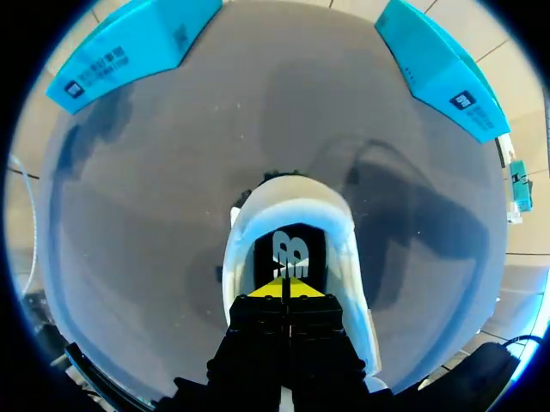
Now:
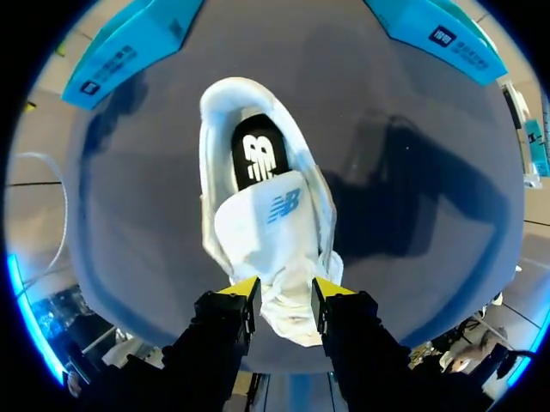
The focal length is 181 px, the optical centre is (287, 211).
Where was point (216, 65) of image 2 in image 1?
[219, 101]
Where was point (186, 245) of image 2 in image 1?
[174, 325]
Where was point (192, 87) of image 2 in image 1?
[184, 126]
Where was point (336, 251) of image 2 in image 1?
hidden
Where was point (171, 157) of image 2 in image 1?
[153, 222]
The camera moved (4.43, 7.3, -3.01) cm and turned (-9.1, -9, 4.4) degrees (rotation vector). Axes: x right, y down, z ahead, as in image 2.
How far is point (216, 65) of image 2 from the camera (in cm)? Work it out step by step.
In image 1: (219, 101)
Lens distortion: too large to triangulate
Depth: about 19.9 cm
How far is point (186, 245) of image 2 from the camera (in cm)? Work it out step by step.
In image 1: (174, 325)
Lens distortion: too large to triangulate
Depth: about 22.5 cm
